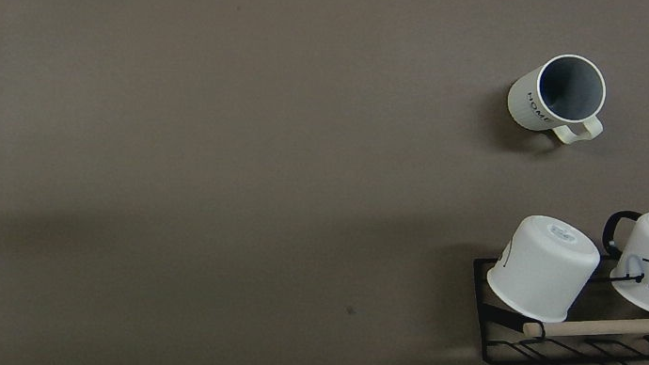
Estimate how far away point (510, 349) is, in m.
0.821
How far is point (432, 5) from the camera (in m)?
0.879
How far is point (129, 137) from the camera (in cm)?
85.9
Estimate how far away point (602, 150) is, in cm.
85.1
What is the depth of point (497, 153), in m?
0.854
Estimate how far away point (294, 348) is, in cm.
83.1
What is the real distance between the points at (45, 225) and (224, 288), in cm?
24.9
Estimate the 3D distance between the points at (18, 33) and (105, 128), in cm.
18.0
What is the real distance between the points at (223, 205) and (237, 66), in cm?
18.9
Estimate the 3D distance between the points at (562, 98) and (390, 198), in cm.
26.3
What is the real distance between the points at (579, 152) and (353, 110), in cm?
30.2
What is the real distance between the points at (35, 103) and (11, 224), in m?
0.164
